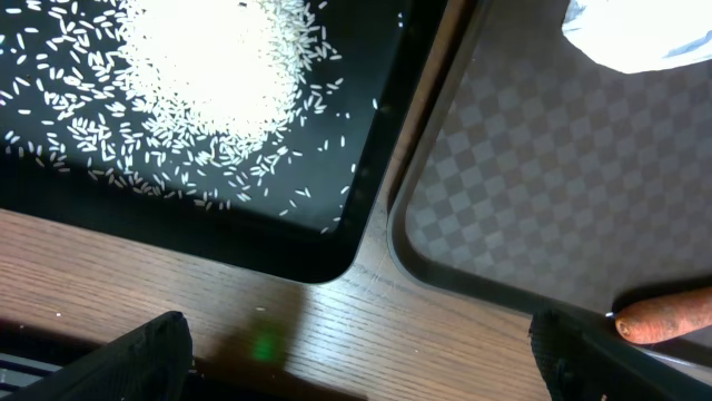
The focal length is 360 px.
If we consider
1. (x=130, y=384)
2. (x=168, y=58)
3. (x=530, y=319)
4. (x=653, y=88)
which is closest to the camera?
(x=130, y=384)

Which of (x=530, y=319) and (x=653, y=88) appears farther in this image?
(x=530, y=319)

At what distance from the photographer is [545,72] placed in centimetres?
21.4

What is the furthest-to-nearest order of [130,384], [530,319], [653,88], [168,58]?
[530,319], [653,88], [168,58], [130,384]

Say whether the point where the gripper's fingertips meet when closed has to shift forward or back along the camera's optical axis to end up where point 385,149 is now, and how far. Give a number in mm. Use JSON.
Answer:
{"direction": "forward", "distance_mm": 122}

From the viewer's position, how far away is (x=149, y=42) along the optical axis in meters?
0.196

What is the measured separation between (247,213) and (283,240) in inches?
1.13

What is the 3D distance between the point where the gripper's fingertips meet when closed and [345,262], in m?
0.120

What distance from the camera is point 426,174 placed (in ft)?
0.756

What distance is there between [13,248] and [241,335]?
159 millimetres

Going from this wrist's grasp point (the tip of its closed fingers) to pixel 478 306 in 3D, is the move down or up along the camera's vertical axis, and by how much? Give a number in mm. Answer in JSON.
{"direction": "down", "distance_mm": 45}

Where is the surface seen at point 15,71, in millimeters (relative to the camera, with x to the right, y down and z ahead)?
(-191, -72, 199)

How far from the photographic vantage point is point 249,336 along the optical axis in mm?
268

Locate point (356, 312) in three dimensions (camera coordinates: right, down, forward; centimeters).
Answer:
(-0.2, 8.1, 26.5)

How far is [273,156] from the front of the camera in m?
0.221

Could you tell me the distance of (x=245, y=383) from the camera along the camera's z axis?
11.14 inches

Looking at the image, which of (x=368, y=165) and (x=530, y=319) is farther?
(x=530, y=319)

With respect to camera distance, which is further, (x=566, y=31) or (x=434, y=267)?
(x=434, y=267)

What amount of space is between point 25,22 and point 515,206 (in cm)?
30.4

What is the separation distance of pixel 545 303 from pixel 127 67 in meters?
0.316

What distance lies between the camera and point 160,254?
0.242 metres

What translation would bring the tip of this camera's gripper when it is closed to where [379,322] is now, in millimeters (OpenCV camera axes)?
(17, 56, 174)

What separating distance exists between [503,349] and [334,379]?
136 millimetres

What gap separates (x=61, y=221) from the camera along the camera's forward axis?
0.203 meters

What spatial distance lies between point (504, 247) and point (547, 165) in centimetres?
6.2

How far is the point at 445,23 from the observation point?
20.3cm

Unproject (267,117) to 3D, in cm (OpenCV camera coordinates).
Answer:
(-5.4, -4.9, 21.3)
